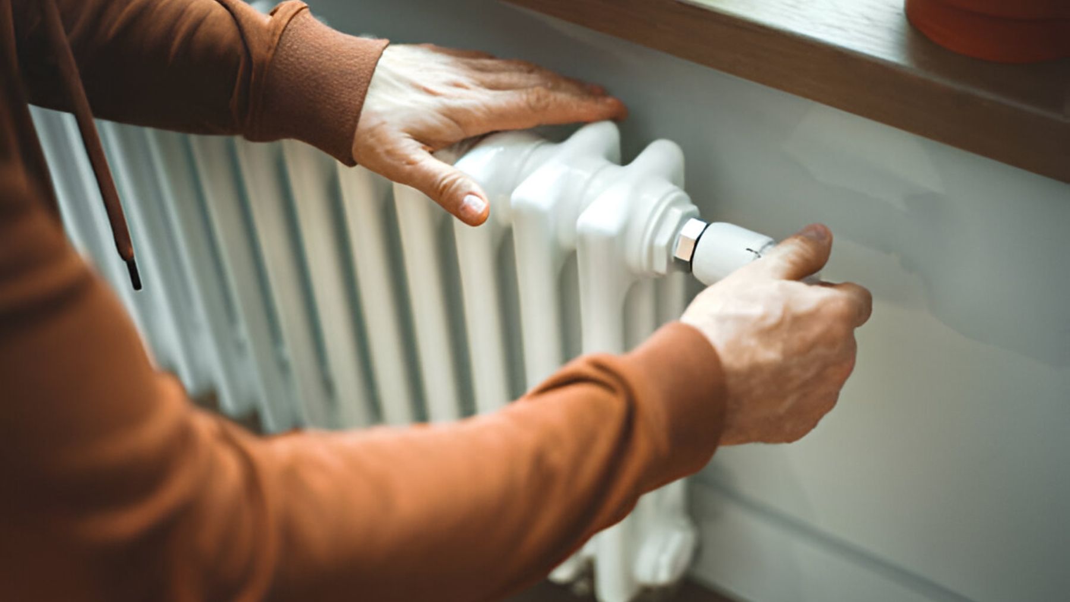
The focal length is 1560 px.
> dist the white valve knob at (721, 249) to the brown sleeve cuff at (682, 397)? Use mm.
167
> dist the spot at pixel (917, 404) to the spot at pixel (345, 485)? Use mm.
492
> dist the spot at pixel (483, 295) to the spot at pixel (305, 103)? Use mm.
184
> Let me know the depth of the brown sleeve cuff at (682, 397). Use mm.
843
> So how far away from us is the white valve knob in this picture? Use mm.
982
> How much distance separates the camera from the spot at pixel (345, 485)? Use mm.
788
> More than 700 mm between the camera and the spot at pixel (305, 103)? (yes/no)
Yes.
